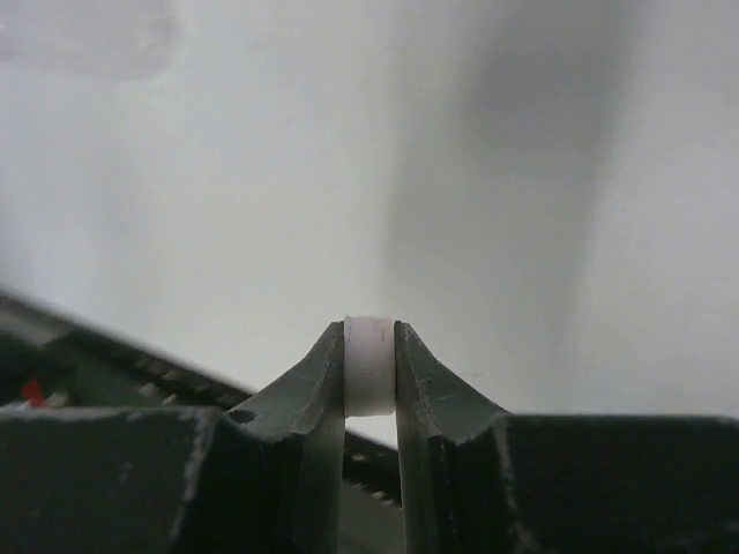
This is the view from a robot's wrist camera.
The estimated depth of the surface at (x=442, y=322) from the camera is 21.4cm.
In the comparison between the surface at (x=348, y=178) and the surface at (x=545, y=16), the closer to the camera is the surface at (x=545, y=16).
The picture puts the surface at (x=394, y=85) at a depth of 20.1cm.
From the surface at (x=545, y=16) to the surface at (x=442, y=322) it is 13.1cm.
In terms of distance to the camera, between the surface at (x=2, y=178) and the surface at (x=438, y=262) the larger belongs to the surface at (x=2, y=178).
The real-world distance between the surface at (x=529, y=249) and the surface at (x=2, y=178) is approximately 46.8cm.
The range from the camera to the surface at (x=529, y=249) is 18.7cm.
